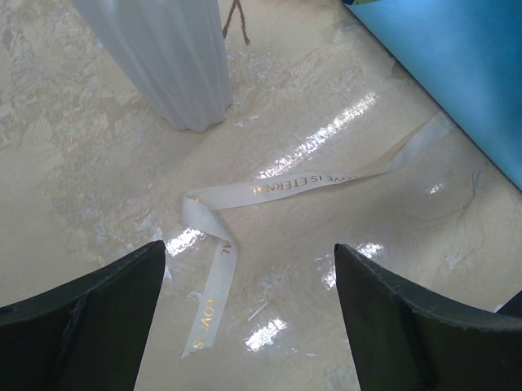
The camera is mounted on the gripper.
With the gripper as reference, the ribbon @ column 201, row 203 sits to the left.
The forward distance from the fingertips along the tool axis to the ribbon @ column 201, row 203 is 138 mm.
